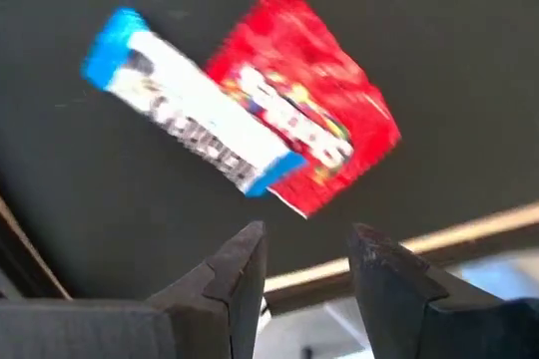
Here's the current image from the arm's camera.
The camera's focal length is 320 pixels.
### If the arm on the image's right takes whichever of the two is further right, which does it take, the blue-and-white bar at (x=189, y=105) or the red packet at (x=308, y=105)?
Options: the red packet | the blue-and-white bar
the red packet

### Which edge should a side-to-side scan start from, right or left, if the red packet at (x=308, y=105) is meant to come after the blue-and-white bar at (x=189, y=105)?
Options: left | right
left

